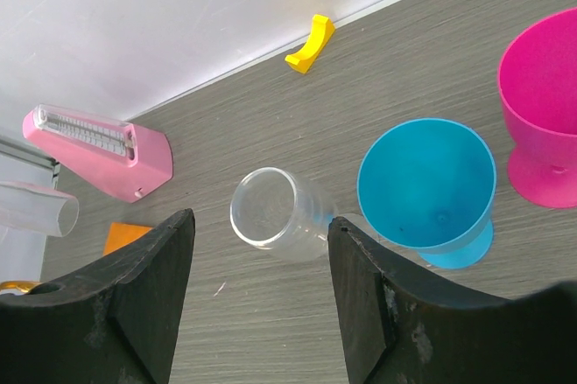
Which side of the pink goblet, right or left in the camera view, faces away from the blue cup?
right

Suppose the image is cut down the middle and the two halves trade places. Would the blue cup then sit in the right-hand half?
no

A hand sweeping in sideways from the right side of the frame would come level with which one first, the small yellow curved block at (299, 59) or the pink goblet?
the pink goblet

Does the pink goblet fail to be nearer the lens than the small yellow curved block at (299, 59)?
no

Suppose a cable pulls the blue cup and the small yellow curved block at (299, 59) toward the lens at the same speed. Does the blue cup arrive first?
yes

Reading the image line by line, starting at the top like a page of text, which of the blue cup or the small yellow curved block at (299, 59) comes later?
the blue cup

